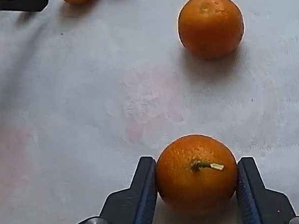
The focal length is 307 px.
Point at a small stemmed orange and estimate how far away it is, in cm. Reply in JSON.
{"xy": [196, 173], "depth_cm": 10.6}
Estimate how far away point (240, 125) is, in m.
0.142
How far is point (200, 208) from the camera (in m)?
0.108
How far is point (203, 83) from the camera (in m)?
0.156
